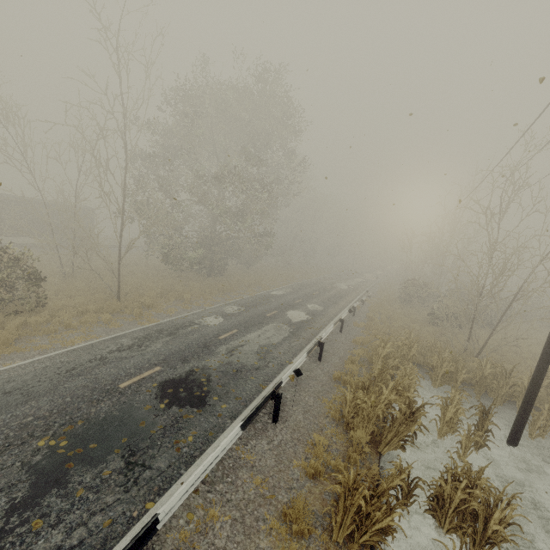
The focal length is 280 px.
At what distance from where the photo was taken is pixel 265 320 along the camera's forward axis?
16469mm

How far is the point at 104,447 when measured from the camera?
6141 millimetres

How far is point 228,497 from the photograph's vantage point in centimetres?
569

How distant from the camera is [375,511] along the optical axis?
5.17 m

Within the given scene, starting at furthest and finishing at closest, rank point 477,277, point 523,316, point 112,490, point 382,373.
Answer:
point 523,316
point 477,277
point 382,373
point 112,490

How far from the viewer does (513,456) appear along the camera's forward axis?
28.6 feet

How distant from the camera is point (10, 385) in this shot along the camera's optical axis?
25.4 ft

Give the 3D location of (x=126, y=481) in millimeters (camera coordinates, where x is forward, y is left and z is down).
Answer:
(5477, 2952, 4116)

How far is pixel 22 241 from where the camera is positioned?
33.3m

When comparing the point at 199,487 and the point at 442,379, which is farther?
the point at 442,379

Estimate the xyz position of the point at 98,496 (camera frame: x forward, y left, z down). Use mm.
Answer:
(5113, 3284, 4115)

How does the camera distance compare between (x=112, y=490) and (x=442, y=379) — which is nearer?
(x=112, y=490)

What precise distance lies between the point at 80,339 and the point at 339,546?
451 inches

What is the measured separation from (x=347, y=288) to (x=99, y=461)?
30.4 metres

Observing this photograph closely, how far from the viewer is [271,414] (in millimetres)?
8438

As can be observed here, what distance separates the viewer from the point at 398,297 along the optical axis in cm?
3006

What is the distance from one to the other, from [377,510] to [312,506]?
137 centimetres

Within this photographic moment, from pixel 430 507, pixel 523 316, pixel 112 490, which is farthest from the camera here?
pixel 523 316

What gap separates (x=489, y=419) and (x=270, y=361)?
743 cm

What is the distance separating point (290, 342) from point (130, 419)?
820 centimetres

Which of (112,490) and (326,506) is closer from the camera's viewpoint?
(112,490)

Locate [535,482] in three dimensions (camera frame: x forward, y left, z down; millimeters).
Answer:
(7816, -7413, 5899)
